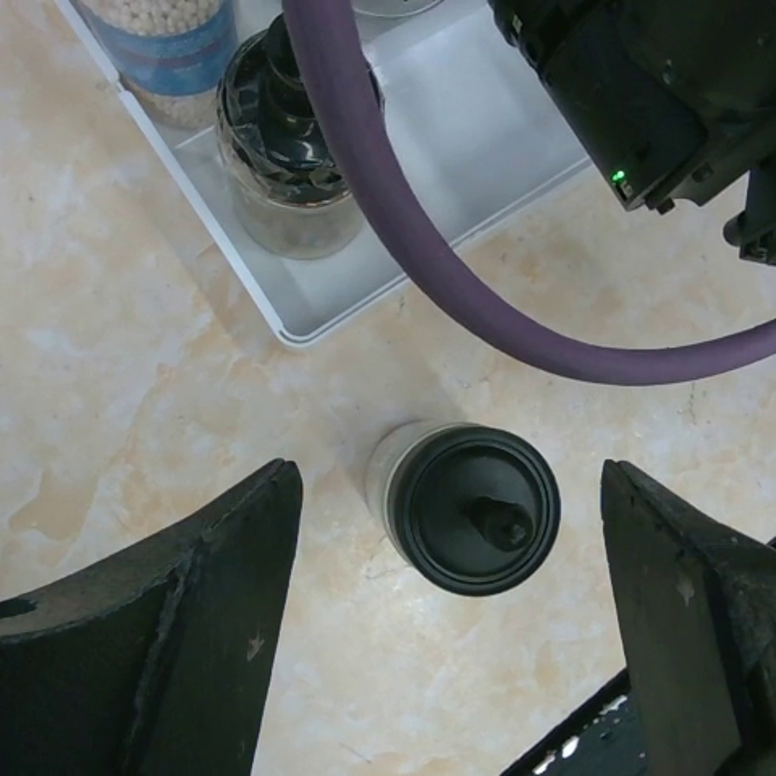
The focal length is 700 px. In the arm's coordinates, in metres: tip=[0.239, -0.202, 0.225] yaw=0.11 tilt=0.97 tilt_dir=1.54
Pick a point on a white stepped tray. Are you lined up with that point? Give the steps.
White stepped tray: at (485, 146)
Going straight down, the gripper lands at: (372, 463)
Offset right in the image: about 0.061 m
Offset up in the image: about 0.167 m
Image right, in the arm's axes = (cos(yaw), sin(yaw)) = (cos(0.11), sin(0.11)) = (0.994, 0.110)
Image up, in the arm's axes = (-sin(yaw), cos(yaw)) = (-0.110, 0.994)
Move = offset right * image right + offset up * image up = 0.061 * (0.994, 0.110) + 0.167 * (-0.110, 0.994) = (0.042, 0.173) m
New position = tip + move = (0.239, -0.202) + (0.042, 0.173) = (0.281, -0.029) m
Distance to move = sqrt(0.042^2 + 0.173^2) = 0.178 m
Lined up (within 0.02 m)? 0.178 >= 0.02, so no
